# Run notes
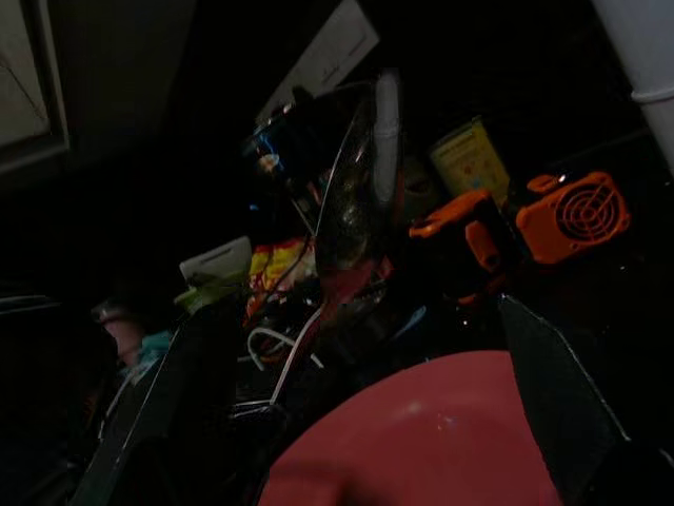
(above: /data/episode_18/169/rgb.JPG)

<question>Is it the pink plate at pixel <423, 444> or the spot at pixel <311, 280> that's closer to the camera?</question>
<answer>the pink plate at pixel <423, 444></answer>
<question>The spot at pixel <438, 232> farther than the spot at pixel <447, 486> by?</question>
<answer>0.190 metres</answer>
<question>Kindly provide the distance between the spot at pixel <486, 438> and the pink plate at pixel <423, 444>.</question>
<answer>0.040 metres</answer>
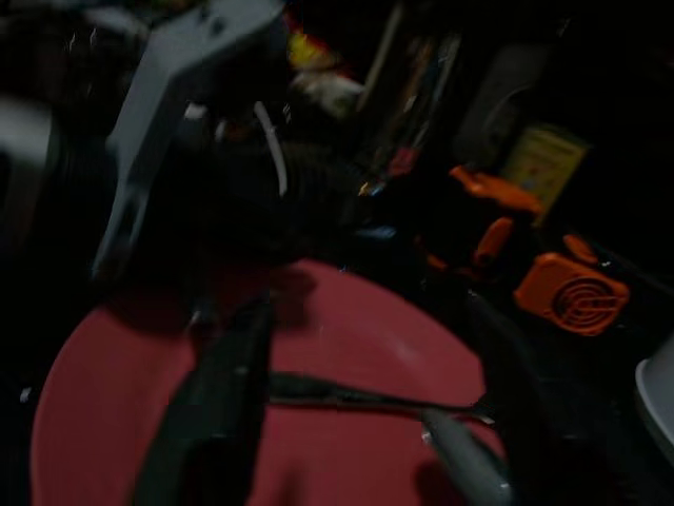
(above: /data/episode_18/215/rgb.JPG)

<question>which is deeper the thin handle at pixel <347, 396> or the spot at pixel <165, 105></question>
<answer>the thin handle at pixel <347, 396></answer>
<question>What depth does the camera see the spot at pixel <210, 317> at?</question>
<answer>0.176 metres</answer>
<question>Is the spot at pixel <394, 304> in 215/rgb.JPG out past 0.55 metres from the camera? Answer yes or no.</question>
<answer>no</answer>
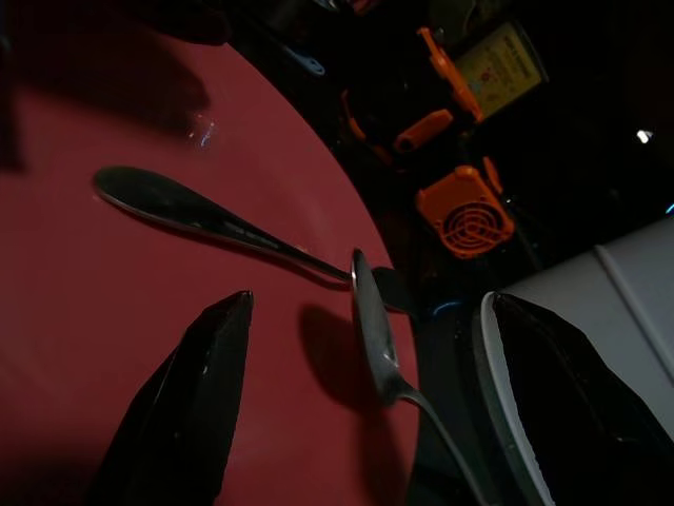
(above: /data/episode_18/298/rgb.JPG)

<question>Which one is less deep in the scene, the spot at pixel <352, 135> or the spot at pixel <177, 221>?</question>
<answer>the spot at pixel <177, 221></answer>
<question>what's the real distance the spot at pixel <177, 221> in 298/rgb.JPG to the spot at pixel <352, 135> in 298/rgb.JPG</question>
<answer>0.219 metres</answer>
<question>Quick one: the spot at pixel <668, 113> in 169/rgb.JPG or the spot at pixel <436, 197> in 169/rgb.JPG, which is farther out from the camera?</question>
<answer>the spot at pixel <436, 197> in 169/rgb.JPG</answer>
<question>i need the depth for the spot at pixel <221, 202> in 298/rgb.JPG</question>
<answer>0.170 metres</answer>
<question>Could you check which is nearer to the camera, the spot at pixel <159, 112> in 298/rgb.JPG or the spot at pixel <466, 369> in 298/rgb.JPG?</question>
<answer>the spot at pixel <159, 112> in 298/rgb.JPG</answer>
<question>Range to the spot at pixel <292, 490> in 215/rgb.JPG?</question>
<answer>0.161 metres</answer>
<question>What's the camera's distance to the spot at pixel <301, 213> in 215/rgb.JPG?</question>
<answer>0.370 metres</answer>
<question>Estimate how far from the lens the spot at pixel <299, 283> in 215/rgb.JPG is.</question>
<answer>0.267 metres</answer>
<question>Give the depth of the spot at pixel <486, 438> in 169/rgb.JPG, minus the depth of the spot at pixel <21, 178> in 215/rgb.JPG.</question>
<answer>0.072 metres</answer>
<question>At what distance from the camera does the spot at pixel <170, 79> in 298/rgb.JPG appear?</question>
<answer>0.170 metres</answer>
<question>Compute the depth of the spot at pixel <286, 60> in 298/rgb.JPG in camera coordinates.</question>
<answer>0.302 metres</answer>
